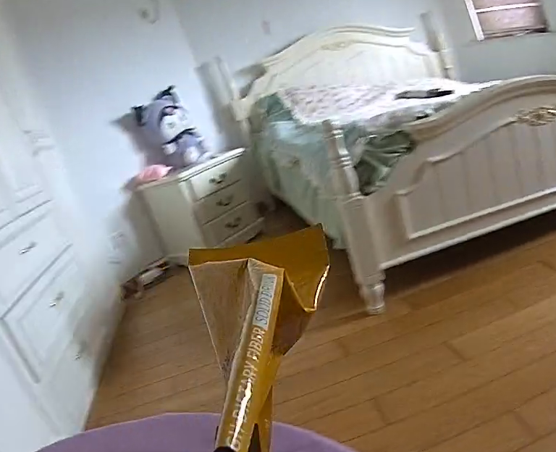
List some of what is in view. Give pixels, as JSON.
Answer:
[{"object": "yellow foil packet", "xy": [257, 325]}]

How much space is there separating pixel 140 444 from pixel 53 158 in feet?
7.01

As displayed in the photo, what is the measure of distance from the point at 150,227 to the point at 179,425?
2.61 meters

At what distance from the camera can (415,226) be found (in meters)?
1.58

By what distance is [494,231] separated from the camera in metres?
1.93

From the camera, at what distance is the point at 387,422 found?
1.03 m

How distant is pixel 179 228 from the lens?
2740 mm

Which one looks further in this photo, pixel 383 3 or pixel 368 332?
pixel 383 3

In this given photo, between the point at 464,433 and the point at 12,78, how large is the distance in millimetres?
2342

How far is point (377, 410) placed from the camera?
1.08m

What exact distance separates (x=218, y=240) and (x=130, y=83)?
126.5 cm

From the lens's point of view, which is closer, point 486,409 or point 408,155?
point 486,409

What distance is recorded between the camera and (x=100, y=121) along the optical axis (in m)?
2.68

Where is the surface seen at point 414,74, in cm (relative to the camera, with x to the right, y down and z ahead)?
(114.2, -131.3, 350.8)

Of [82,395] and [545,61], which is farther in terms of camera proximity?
[545,61]

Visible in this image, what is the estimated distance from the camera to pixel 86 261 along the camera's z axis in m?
2.10

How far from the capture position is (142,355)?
6.004ft

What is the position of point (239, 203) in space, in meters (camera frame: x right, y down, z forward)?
(-0.248, -0.150, 2.900)
